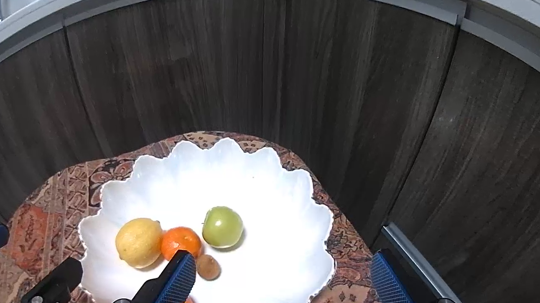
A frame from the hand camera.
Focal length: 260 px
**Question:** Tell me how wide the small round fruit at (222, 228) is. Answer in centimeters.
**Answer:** ~4.4 cm

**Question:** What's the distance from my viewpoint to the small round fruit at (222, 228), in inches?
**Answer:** ~10.6 in

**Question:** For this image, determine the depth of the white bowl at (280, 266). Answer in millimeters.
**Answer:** ~274 mm

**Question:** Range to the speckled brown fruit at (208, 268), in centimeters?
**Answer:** ~25.6 cm

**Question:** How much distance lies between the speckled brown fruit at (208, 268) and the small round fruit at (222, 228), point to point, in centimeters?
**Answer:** ~4.6 cm

